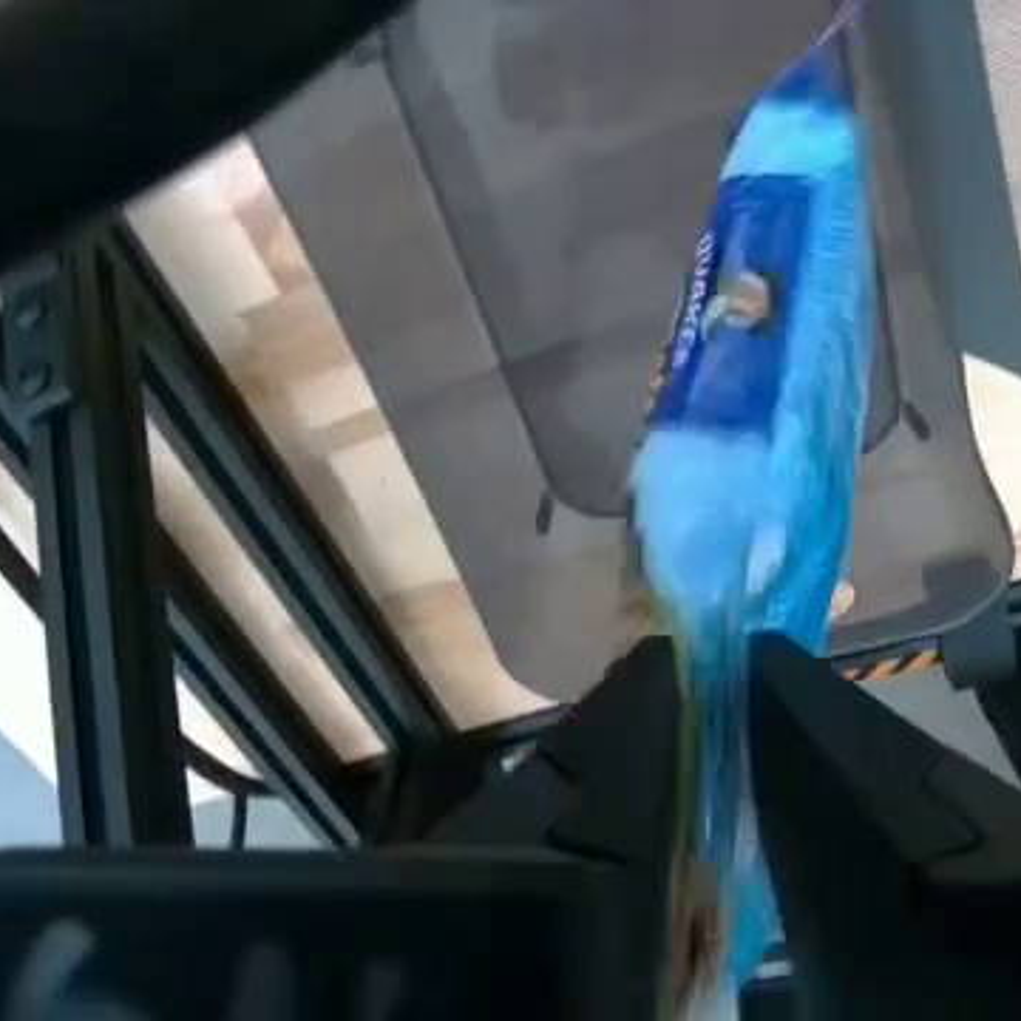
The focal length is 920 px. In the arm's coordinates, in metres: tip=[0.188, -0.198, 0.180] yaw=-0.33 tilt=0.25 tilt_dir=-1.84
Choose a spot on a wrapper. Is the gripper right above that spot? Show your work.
Wrapper: pixel (707, 639)
Spot straight below the gripper: (718, 679)
Gap right in the image ≈ -0.003 m
Gap up in the image ≈ 0.014 m
Image right, in the arm's axes = (cos(yaw), sin(yaw)) = (cos(-0.33), sin(-0.33)) = (0.946, -0.324)
Image up, in the arm's axes = (-sin(yaw), cos(yaw)) = (0.324, 0.946)
Move = gap right × image right + gap up × image up = -0.003 × (0.946, -0.324) + 0.014 × (0.324, 0.946) = (0.002, 0.014) m
Goal = tip + move = (0.188, -0.198) + (0.002, 0.014) = (0.190, -0.184) m
Length of the move = √(0.002² + 0.014²) = 0.014 m
Lined up (within 0.02 m)? 0.014 < 0.02, so yes
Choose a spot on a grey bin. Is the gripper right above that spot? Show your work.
Grey bin: pixel (568, 341)
Spot straight below the gripper: (718, 679)
Gap right in the image ≈ -0.028 m
Gap up in the image ≈ -0.040 m, after correcting for the viewing angle (in raw pixels, the point is above the landing spot)
Image right, in the arm's axes = (cos(yaw), sin(yaw)) = (cos(-0.33), sin(-0.33)) = (0.946, -0.324)
Image up, in the arm's axes = (-sin(yaw), cos(yaw)) = (0.324, 0.946)
Move = gap right × image right + gap up × image up = -0.028 × (0.946, -0.324) + (-0.040) × (0.324, 0.946) = (-0.039, -0.029) m
Goal = tip + move = (0.188, -0.198) + (-0.039, -0.029) = (0.149, -0.227) m
Length of the move = √((-0.039)² + (-0.029)²) = 0.049 m
Lined up (within 0.02 m)? 0.049 ≥ 0.02, so no
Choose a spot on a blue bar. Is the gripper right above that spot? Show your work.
Blue bar: pixel (755, 310)
Spot straight below the gripper: (718, 679)
Gap right in the image ≈ 0.006 m
Gap up in the image ≈ 0.036 m
Image right, in the arm's axes = (cos(yaw), sin(yaw)) = (cos(-0.33), sin(-0.33)) = (0.946, -0.324)
Image up, in the arm's axes = (-sin(yaw), cos(yaw)) = (0.324, 0.946)
Move = gap right × image right + gap up × image up = 0.006 × (0.946, -0.324) + 0.036 × (0.324, 0.946) = (0.017, 0.032) m
Goal = tip + move = (0.188, -0.198) + (0.017, 0.032) = (0.205, -0.166) m
Length of the move = √(0.017² + 0.032²) = 0.036 m
Lined up (within 0.02 m)? 0.036 ≥ 0.02, so no
